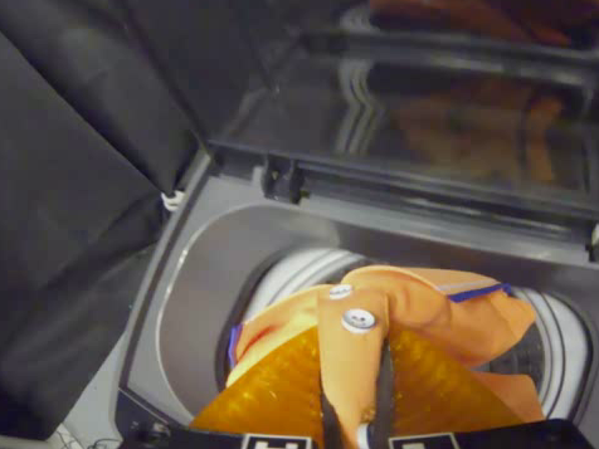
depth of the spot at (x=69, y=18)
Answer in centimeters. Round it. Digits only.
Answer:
58
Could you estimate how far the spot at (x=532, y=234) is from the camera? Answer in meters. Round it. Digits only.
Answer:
0.22
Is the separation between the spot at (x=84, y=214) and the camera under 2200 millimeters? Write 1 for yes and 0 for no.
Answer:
1
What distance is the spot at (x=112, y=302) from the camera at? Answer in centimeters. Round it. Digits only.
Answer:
120
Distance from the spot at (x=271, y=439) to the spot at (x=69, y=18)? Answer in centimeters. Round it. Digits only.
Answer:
82
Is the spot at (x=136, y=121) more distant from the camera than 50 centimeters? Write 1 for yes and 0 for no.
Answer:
1
